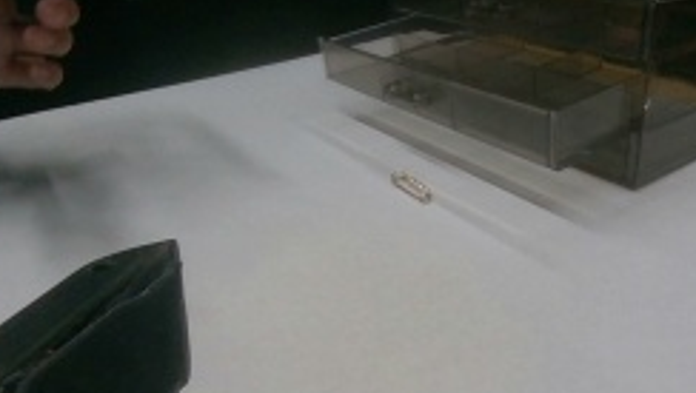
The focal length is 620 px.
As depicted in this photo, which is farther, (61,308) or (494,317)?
(494,317)

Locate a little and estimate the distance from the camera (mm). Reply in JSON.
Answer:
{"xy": [412, 189], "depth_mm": 363}

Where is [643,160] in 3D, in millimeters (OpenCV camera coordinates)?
(164, -20, 328)

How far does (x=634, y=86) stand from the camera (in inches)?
12.23

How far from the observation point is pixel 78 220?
1.240 ft

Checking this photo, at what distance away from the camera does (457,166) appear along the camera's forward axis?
38.8 centimetres

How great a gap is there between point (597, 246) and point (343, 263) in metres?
0.124

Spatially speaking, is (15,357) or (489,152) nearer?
(15,357)

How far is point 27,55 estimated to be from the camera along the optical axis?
0.399m

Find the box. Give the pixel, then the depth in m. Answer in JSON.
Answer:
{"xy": [472, 109], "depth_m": 0.332}

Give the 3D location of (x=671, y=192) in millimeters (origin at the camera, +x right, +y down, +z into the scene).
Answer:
(181, -3, 327)

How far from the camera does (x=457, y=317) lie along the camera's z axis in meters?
0.253

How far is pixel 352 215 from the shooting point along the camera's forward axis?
0.344 metres

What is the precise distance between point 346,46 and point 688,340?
0.949 feet

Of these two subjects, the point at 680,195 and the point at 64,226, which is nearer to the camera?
the point at 680,195

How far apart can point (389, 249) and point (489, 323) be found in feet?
0.248

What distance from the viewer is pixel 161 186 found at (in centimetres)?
41.0

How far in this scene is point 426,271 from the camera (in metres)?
0.286

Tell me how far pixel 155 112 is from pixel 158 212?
0.198m
